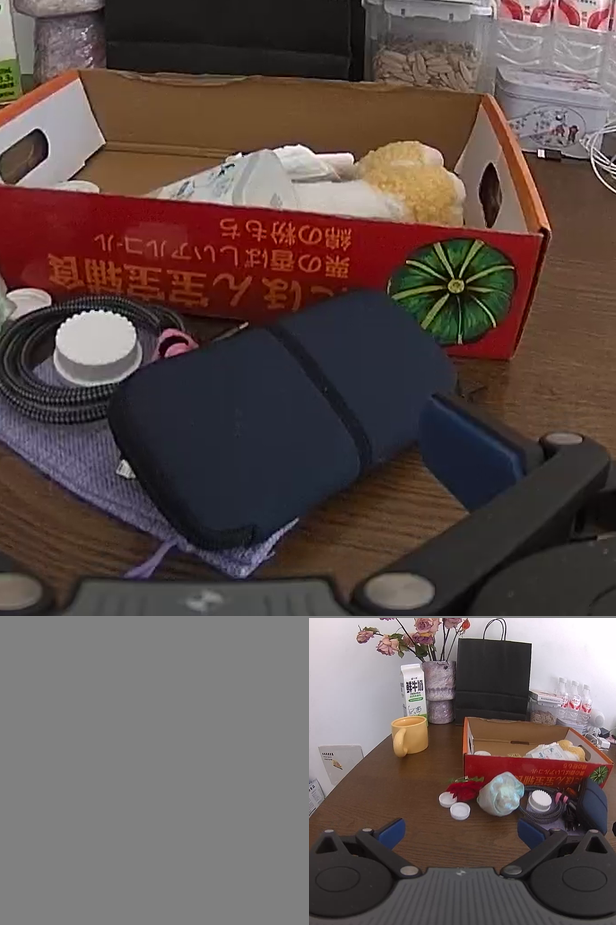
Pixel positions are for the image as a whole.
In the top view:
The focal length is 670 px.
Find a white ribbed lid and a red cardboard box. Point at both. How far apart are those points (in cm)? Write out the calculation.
White ribbed lid: at (98, 348), depth: about 28.9 cm
Red cardboard box: at (206, 255), depth: about 30.9 cm
Difference across the image: about 6.3 cm
Depth difference = 30.9 - 28.9 = 2.0 cm
Total distance = sqrt(difference across the image^2 + depth difference^2) = sqrt(6.3^2 + 2.0^2) = 6.6 cm
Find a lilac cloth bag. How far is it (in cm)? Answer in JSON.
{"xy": [62, 452], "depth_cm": 25.2}
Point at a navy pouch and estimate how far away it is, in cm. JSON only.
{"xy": [278, 416], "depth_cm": 22.0}
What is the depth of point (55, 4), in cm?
66.4
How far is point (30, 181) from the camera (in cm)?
45.1
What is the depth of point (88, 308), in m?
0.33
